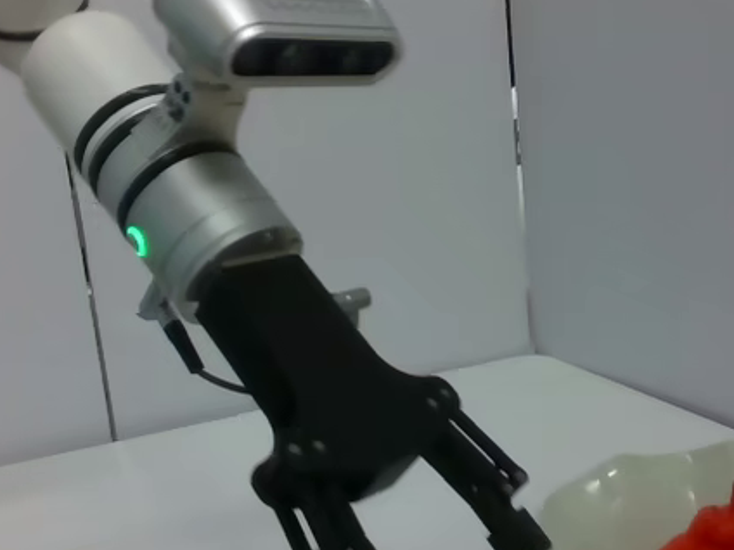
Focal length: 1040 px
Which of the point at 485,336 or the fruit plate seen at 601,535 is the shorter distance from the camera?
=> The fruit plate seen at 601,535
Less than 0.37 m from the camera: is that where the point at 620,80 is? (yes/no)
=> No
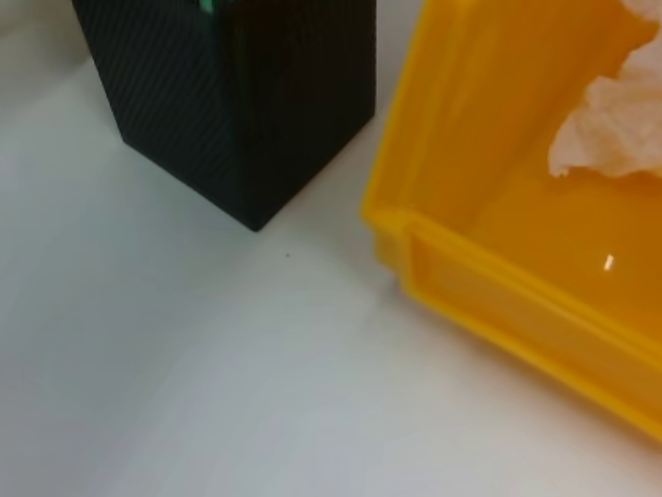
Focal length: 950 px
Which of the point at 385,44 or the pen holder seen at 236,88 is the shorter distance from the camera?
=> The pen holder seen at 236,88
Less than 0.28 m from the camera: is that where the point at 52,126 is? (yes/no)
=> No
